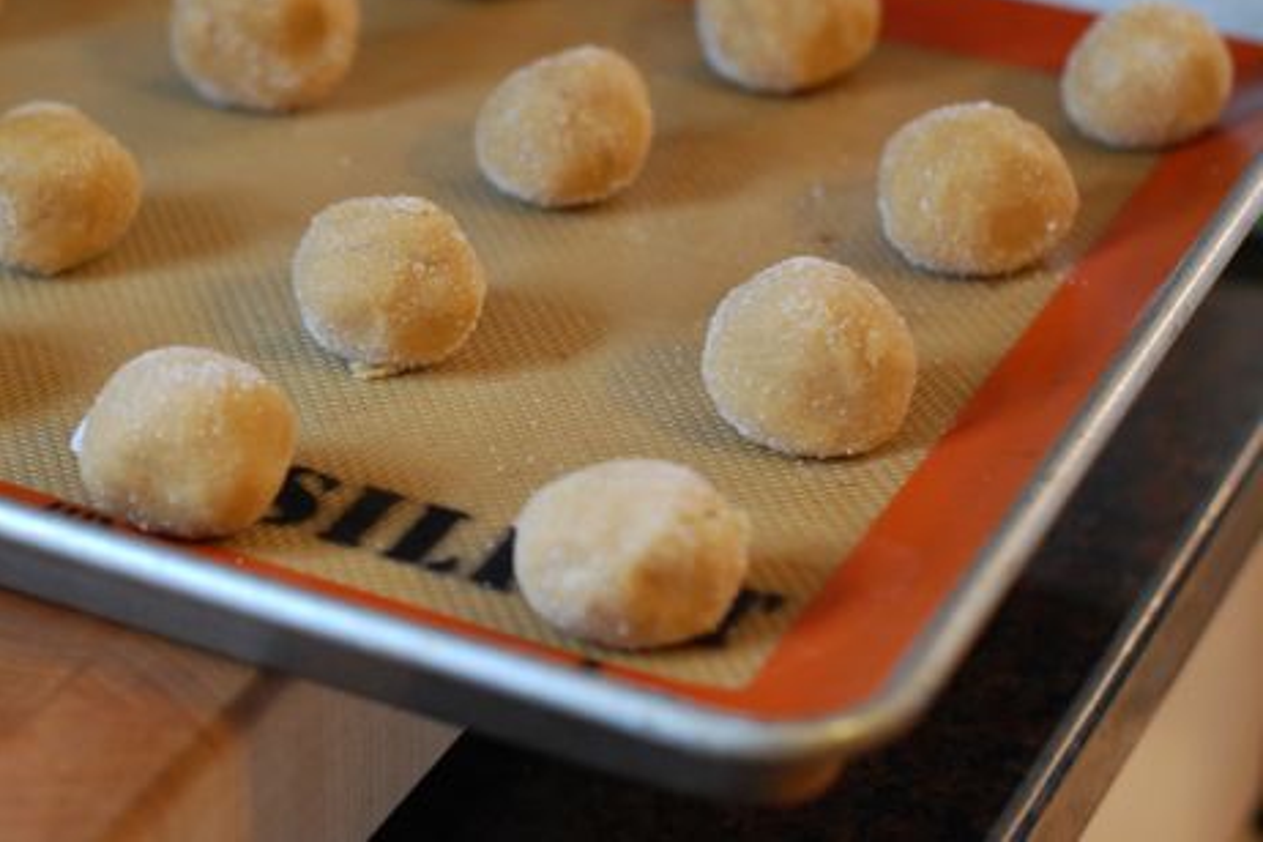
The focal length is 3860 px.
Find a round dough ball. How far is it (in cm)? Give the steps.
Location: (632, 553)
Edge pixels: (515, 550), (744, 559)
Size in pixels = √((744 − 515)² + (559 − 550)²) = 229 px
Actual size ≈ 3.5 cm
Depth = focal length × actual size / size in pixels = 3860 × 3.5 / 229 = 59.0 cm
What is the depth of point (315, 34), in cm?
74.3
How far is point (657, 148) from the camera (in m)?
0.732
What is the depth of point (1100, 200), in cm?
70.7
